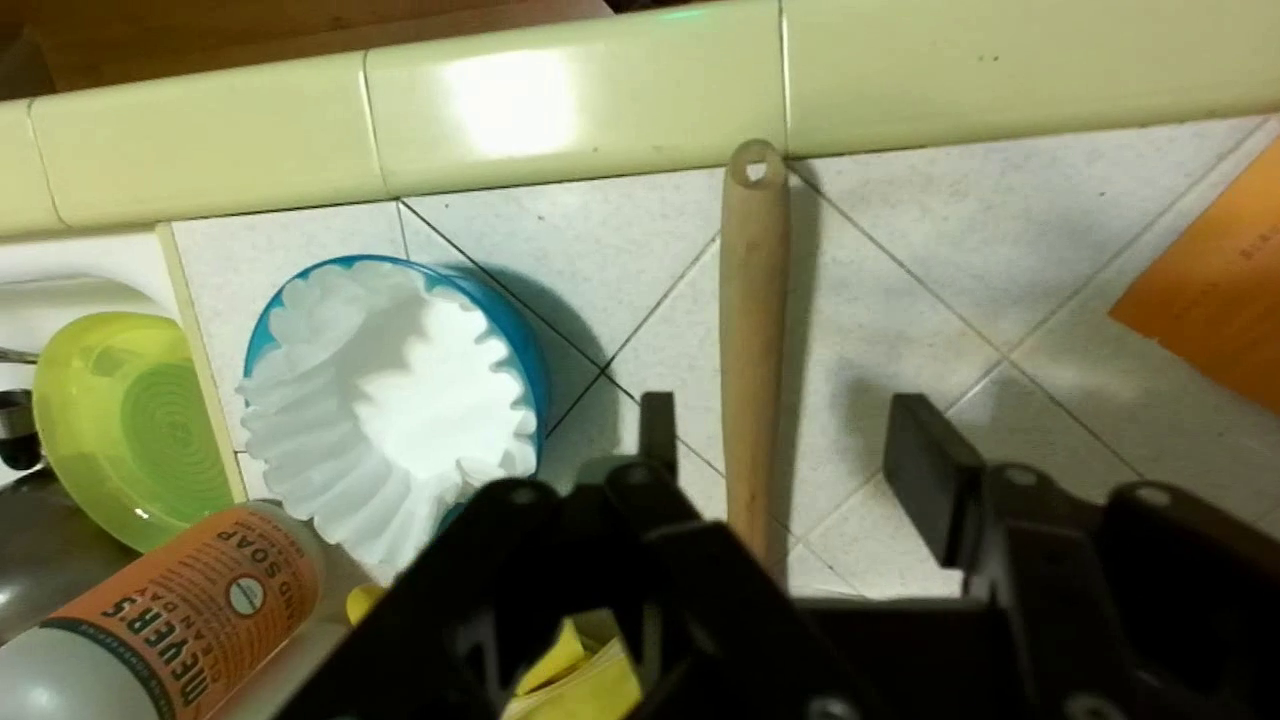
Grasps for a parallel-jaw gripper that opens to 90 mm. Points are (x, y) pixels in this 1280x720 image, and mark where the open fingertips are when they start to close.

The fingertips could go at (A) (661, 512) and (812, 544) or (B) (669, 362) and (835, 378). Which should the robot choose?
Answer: B

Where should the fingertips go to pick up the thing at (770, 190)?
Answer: [[692, 359], [813, 364]]

